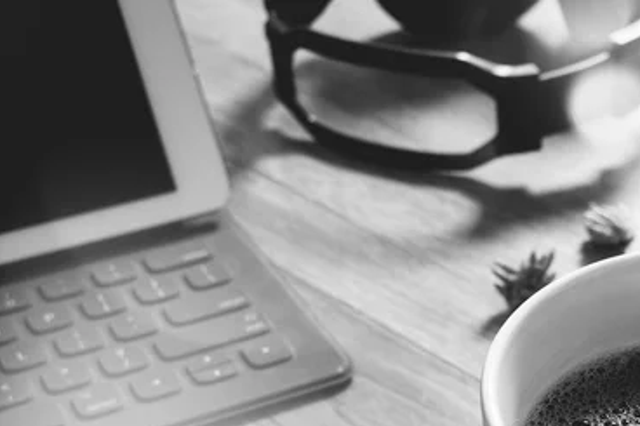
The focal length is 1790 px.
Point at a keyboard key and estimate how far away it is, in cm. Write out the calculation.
Position in the image: (211, 334)
Edges: (155, 348), (265, 320)
Span in pixels = sqrt((265 - 155)^2 + (348 - 320)^2) = 114 px
Actual span: about 2.9 cm
Distance from the camera = focal length * actual span / span in pixels = 1790 * 2.9 / 114 = 45.5 cm
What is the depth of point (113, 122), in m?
0.498
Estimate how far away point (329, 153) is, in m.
0.557
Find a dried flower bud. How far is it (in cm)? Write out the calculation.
Position in the image: (524, 279)
Edges: (500, 292), (552, 261)
Span in pixels = sqrt((552 - 500)^2 + (292 - 261)^2) = 61 px
Actual span: about 1.6 cm
Distance from the camera = focal length * actual span / span in pixels = 1790 * 1.6 / 61 = 47.0 cm
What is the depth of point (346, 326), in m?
0.478
